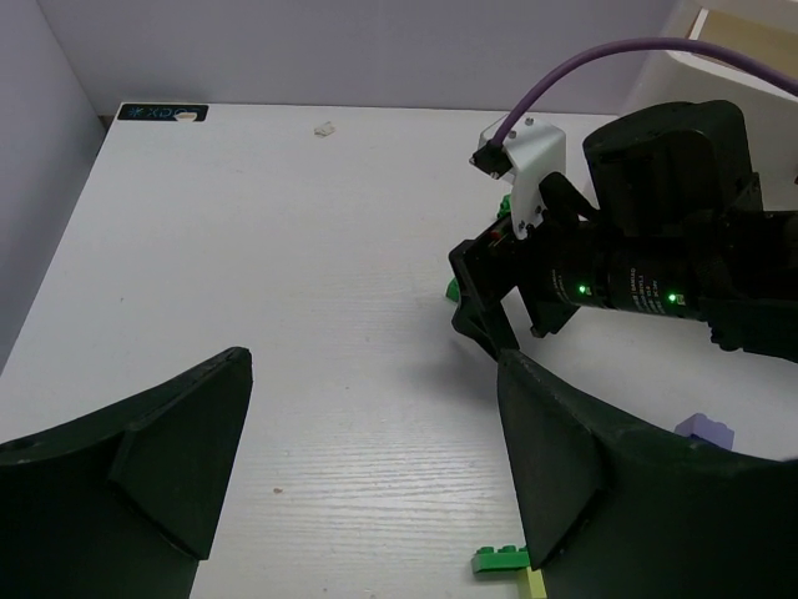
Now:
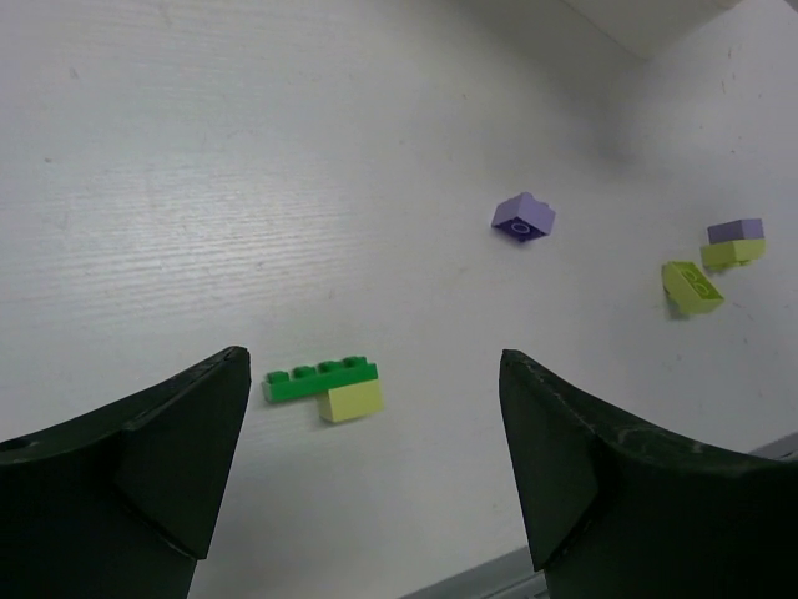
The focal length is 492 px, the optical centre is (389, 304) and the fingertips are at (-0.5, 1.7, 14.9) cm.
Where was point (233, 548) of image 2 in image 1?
out of view
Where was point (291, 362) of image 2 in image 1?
[495, 545]
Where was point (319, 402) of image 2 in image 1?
[519, 584]
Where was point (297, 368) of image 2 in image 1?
[503, 548]
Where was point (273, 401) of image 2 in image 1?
[480, 573]
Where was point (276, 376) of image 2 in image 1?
[484, 550]
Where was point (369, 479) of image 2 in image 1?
out of view
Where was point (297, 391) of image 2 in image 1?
[500, 563]
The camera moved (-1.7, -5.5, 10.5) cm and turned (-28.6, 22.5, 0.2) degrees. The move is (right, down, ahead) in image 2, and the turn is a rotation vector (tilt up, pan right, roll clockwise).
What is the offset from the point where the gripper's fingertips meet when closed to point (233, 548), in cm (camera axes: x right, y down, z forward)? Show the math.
Match in image 1: out of view, so can't triangulate
Depth by eye ≈ 28.1 cm
Right of the camera ≈ -9.0 cm
Down from the camera ≈ 14.1 cm
From the fingertips = (right, down, depth) − fingertips = (-9.0, 14.1, 28.1) − (-0.5, 1.7, 14.9) = (-8.5, 12.4, 13.2) cm
If I closed now, would that point be between the fingertips? no
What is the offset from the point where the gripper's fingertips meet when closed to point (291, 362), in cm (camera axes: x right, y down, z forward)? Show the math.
Match in image 1: (495, 545)
Lens distortion: small
With the camera's turn undone = (495, 545) rotated by (28.6, -22.5, -0.2) degrees = (295, 279)
Disparity in y = 279 − 362 = -83 px
Pixels from centre = 279 − 304 = -25 px
Depth = (focal length × move down − pixels from centre × move ahead) / disparity = (492 × (-5.5) − (-25) × 10.5) / (-83) = (-2706 − (-262.5)) / (-83) = -2443.5 / (-83) = 29.4 cm
Right of the camera = (x − centre x) × depth / focal length = (291 − 389) × 29.4 / 492 = -5.9 cm
Down from the camera = (y − centre y) × depth / focal length = (362 − 304) × 29.4 / 492 = 3.5 cm
From the fingertips = (right, down, depth) − fingertips = (-5.9, 3.5, 29.4) − (-0.5, 1.7, 14.9) = (-5.4, 1.8, 14.5) cm
If I closed now, would that point be between the fingertips? no
